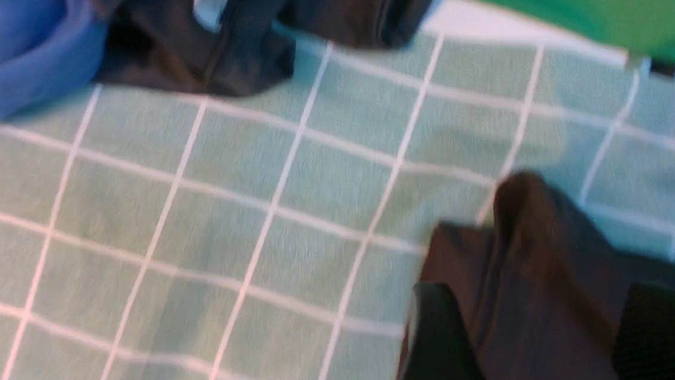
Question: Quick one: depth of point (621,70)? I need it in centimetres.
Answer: 24.1 centimetres.

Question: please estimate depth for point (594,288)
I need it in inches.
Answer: 9.2 inches.

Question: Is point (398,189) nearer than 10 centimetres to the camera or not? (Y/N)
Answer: N.

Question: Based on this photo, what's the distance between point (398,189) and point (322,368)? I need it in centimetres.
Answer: 8.6 centimetres.

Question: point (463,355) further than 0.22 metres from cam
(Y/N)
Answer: N.

